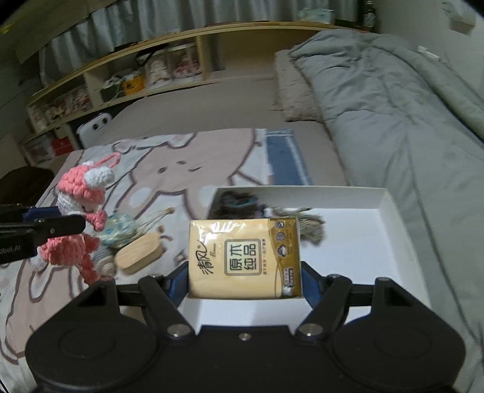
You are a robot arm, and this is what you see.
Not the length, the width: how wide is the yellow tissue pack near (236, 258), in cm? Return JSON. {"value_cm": 6.4}
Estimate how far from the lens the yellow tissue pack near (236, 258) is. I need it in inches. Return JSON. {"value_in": 4.9}
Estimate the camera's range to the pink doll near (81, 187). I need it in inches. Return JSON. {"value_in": 6.1}
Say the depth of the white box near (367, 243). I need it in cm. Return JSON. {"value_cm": 34.1}
